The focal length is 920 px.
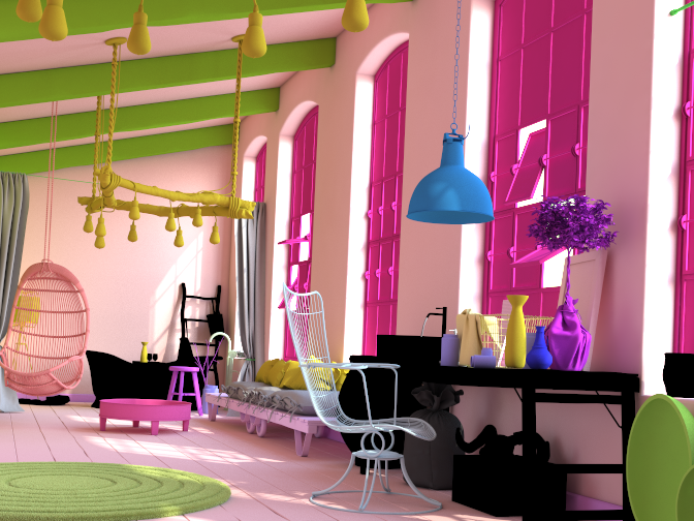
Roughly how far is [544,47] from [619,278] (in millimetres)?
2034

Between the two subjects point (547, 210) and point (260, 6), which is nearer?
point (547, 210)

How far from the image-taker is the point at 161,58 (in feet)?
29.7

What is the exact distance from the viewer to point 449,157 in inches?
218

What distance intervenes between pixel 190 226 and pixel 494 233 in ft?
24.1

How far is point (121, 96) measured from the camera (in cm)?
1035

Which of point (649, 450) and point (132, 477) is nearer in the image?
point (649, 450)

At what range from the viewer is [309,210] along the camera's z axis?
10850 millimetres

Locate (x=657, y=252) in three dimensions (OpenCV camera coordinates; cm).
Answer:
(163, -4, 485)

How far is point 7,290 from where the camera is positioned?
1049 cm

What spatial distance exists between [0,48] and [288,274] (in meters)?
4.65

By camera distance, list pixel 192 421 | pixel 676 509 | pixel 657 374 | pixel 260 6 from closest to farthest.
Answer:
pixel 676 509 → pixel 657 374 → pixel 260 6 → pixel 192 421

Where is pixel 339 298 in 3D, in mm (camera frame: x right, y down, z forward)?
(-77, 375, 9047)

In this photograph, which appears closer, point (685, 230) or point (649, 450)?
point (649, 450)

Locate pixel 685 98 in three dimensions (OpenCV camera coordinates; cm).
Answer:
(179, -85, 495)

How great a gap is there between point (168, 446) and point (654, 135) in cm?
467

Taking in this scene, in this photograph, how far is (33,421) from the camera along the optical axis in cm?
931

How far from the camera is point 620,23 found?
5212mm

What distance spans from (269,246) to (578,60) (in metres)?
6.22

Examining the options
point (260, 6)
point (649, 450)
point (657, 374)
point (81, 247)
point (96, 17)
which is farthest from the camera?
point (81, 247)

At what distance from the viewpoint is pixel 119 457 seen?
6702 millimetres

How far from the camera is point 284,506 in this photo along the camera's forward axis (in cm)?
493

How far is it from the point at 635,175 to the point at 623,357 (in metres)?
0.97
